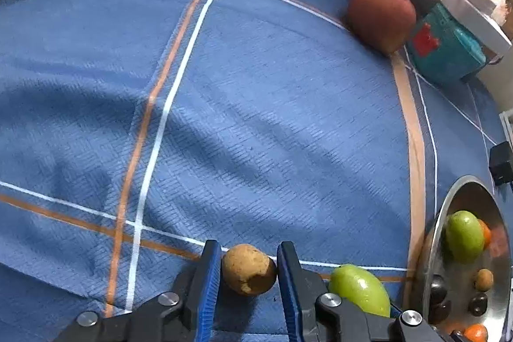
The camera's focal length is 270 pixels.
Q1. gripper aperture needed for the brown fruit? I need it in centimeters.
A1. Approximately 2.6 cm.

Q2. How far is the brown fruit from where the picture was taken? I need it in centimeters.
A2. Approximately 11.0 cm.

